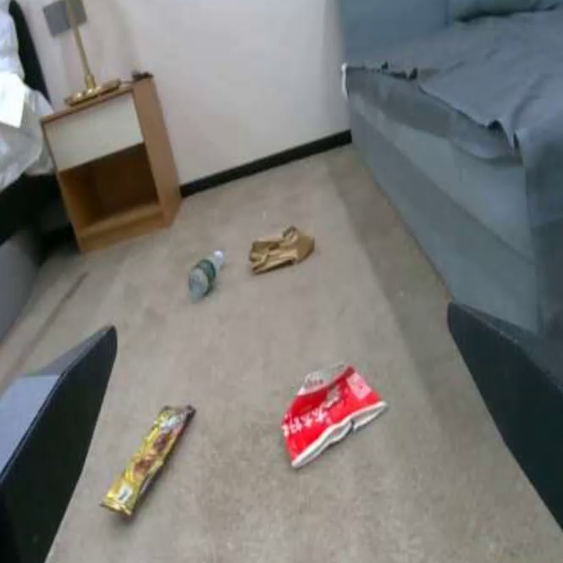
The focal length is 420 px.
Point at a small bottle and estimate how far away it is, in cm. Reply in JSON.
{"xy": [205, 274], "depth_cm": 111.3}
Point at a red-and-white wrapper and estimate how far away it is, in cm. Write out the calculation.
Position in the image: (328, 411)
Endpoints: (283, 435), (365, 380)
Size in the image = √((365 − 283)² + (435 − 380)²) = 99 px
Real size ≈ 15.5 cm
Depth = focal length × real size / size in the image = 420 × 15.5 / 99 = 65.8 cm
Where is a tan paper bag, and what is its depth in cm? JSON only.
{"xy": [281, 250], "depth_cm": 113.0}
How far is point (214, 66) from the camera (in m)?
1.832
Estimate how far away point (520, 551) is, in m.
0.442
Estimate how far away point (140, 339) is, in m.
1.051
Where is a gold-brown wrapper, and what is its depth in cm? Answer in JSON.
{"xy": [149, 460], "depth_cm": 69.0}
